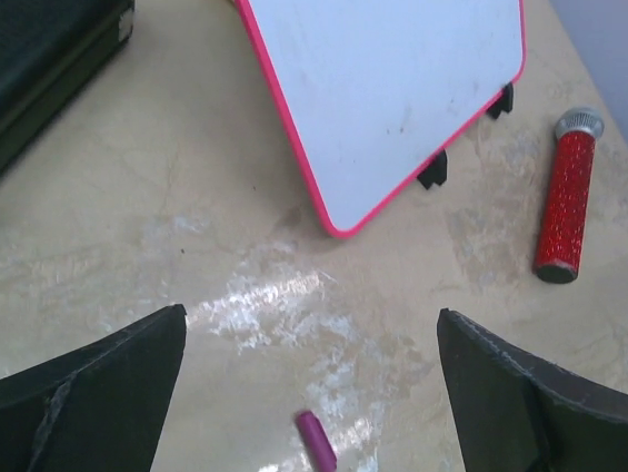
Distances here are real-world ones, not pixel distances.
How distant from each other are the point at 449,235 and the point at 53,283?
0.31m

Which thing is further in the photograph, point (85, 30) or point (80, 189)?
point (80, 189)

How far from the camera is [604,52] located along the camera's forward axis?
2.043ft

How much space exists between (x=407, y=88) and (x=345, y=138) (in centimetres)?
8.2

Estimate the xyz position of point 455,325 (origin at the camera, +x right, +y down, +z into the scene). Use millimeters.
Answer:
(42, 27, 126)

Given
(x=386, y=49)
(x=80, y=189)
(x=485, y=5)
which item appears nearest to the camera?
(x=80, y=189)

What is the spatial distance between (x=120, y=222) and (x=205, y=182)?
2.54 inches

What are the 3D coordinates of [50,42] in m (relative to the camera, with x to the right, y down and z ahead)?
(-0.145, -0.106, 0.247)

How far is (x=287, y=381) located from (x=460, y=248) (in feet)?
0.68

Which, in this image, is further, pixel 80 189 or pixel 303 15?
pixel 80 189

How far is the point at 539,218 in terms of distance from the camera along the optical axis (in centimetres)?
45.9

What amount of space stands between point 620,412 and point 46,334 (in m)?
0.28

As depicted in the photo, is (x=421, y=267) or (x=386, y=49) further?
(x=421, y=267)

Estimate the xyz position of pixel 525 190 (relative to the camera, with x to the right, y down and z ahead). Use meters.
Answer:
(0.232, -0.049, 0.465)

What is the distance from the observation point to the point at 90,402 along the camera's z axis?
8.8cm

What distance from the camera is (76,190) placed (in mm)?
283

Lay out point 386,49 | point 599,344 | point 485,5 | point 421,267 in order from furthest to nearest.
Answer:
point 599,344 > point 485,5 > point 421,267 > point 386,49

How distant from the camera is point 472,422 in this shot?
0.11m

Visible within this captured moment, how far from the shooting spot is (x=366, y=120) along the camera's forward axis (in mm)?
319

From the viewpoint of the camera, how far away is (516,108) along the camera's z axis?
1.671 ft

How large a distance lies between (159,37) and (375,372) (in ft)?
1.01

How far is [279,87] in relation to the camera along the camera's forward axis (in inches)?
10.29

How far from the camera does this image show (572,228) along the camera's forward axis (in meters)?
0.42
